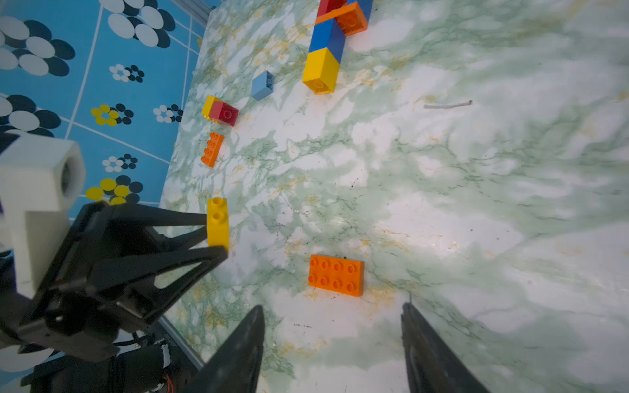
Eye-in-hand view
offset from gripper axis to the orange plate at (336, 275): right by 0.5 centimeters and down by 8.6 centimeters
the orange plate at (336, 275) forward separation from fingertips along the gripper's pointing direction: 10.6 centimeters
